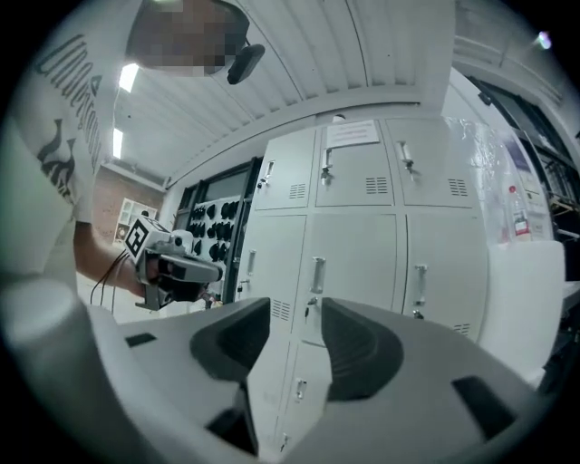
distance camera to the spot at 392,317 (mm): 62
the spot at 296,117 distance from viewpoint (mm): 1309
nearer the camera, the spot at 219,148 or the spot at 374,153: spot at 374,153
